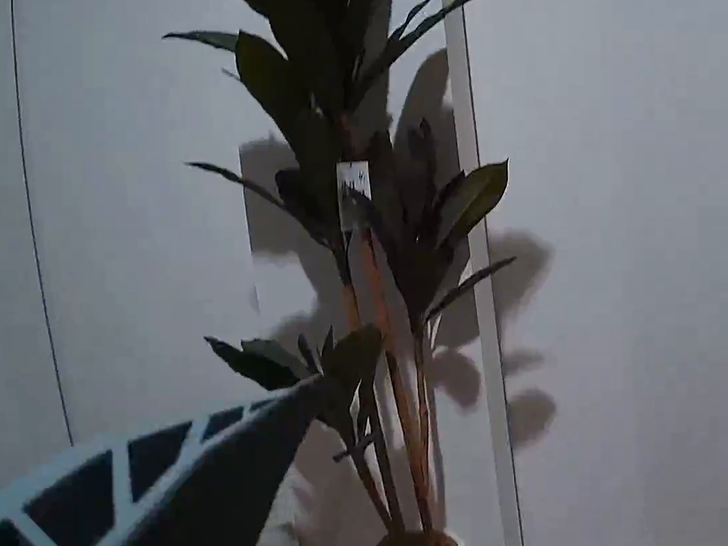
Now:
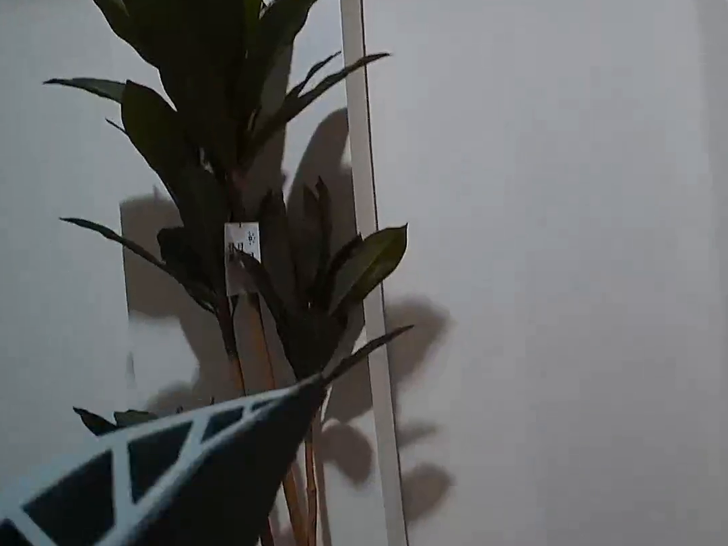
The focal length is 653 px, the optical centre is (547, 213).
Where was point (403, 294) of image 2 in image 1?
[505, 228]
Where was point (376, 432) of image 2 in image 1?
[483, 359]
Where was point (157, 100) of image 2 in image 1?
[269, 49]
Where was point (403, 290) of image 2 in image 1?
[505, 224]
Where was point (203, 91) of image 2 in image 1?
[311, 38]
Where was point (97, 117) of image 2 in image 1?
[214, 67]
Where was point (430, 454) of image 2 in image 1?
[535, 381]
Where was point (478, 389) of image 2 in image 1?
[579, 320]
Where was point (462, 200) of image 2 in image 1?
[560, 136]
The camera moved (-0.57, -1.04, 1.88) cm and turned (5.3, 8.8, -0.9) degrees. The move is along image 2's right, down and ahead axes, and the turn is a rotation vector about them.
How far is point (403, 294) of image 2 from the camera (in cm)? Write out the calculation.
In image 1: (505, 228)
Lens distortion: small
With the camera's turn undone = (505, 228) rotated by (-5.3, -8.8, 0.9) degrees = (401, 288)
Disparity in y = 288 - 294 = -6 px, too small to triangulate
Depth ≈ 150.2 cm
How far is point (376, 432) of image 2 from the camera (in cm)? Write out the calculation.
In image 1: (483, 359)
Lens distortion: small
With the camera's turn undone = (483, 359) rotated by (-5.3, -8.8, 0.9) degrees = (373, 427)
Disparity in y = 427 - 432 = -5 px, too small to triangulate
Depth ≈ 131.1 cm
